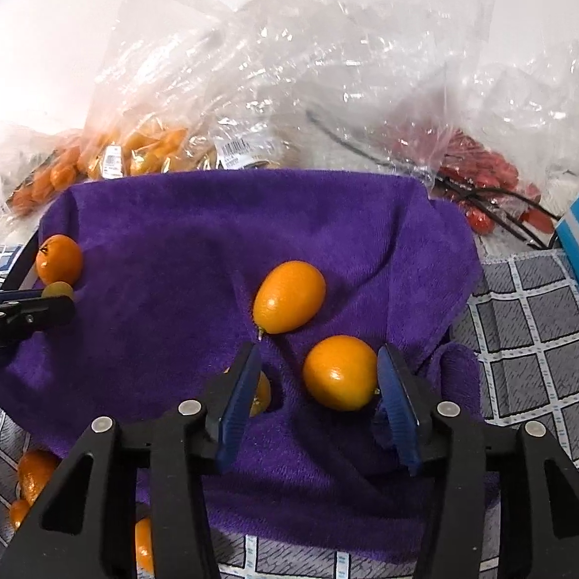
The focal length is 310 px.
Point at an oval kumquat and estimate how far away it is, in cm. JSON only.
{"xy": [289, 298], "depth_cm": 14.6}
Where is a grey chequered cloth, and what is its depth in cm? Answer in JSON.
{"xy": [536, 332], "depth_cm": 15.1}
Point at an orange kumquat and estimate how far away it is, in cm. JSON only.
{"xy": [341, 372], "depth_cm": 12.1}
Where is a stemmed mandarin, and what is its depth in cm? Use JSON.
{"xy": [59, 258], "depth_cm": 16.3}
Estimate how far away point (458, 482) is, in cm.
4.9
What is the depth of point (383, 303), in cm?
16.9
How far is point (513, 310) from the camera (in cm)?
16.4
